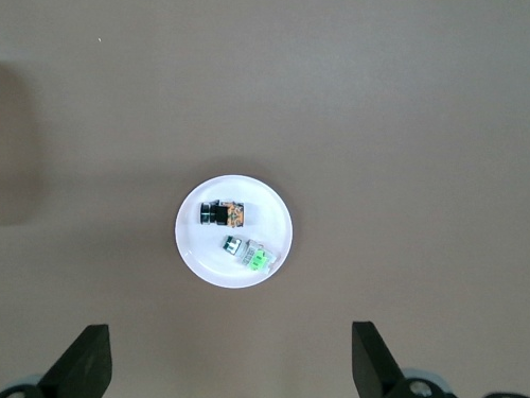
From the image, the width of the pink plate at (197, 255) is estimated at 18.3 centimetres.
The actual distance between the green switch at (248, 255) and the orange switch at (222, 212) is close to 7.9 centimetres.
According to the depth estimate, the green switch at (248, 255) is 63.8 centimetres from the camera.
